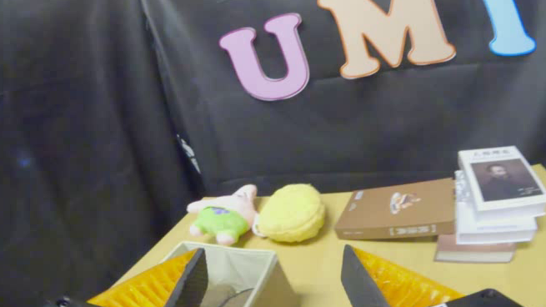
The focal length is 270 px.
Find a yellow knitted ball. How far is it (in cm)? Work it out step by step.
Position in the image: (293, 209)
Edges: (259, 213), (324, 213)
Size in pixels = 324 - 259 = 65 px
True size ≈ 15.3 cm
Depth = focal length * true size / size in pixels = 270 * 15.3 / 65 = 63.6 cm
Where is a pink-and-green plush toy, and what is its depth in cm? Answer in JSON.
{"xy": [227, 215], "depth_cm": 66.4}
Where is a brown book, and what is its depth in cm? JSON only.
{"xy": [401, 211], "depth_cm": 54.2}
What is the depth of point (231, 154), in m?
1.107
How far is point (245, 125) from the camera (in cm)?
102.9
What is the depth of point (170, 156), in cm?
100.4
